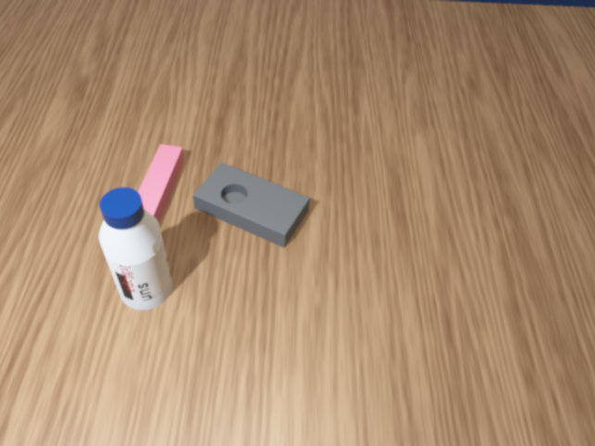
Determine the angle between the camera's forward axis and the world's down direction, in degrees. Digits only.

39

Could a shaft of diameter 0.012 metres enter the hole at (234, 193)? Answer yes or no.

Yes.

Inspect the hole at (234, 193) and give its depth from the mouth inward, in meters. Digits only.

0.012

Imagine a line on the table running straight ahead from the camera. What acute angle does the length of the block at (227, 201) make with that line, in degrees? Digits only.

68

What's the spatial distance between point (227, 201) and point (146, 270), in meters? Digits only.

0.136

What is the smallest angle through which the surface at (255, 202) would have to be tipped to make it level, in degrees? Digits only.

0

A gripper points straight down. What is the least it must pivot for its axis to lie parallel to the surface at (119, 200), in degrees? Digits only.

90

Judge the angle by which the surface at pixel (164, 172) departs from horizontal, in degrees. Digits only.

0

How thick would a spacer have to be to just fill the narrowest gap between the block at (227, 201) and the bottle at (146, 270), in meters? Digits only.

0.075

